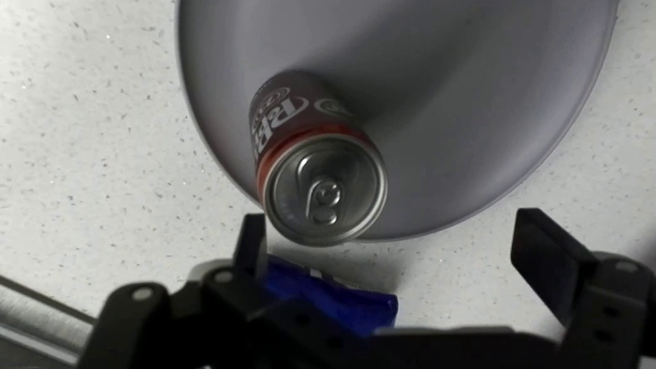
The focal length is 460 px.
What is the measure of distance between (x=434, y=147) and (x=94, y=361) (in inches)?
10.52

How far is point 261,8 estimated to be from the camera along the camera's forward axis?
25.3 centimetres

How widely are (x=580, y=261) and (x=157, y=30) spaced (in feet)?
0.748

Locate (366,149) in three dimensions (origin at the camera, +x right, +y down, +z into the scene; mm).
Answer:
(15, -14, 190)

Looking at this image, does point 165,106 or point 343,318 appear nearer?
point 165,106

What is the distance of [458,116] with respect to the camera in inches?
12.26

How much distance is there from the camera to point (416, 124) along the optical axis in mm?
306

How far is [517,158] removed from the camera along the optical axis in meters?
0.331

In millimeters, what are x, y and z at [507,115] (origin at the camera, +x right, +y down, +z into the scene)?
(122, -47, 320)

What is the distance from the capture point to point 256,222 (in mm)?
146

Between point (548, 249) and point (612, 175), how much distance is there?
0.925 feet

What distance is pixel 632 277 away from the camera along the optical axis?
0.113 meters

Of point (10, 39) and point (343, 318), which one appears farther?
point (343, 318)

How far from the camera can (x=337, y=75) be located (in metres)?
0.279

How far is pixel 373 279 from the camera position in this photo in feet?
1.190

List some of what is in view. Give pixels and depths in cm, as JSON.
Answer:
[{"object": "blue snack bag", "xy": [330, 299], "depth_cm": 30.7}]

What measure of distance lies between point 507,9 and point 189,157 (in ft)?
0.713

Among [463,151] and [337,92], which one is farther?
[463,151]
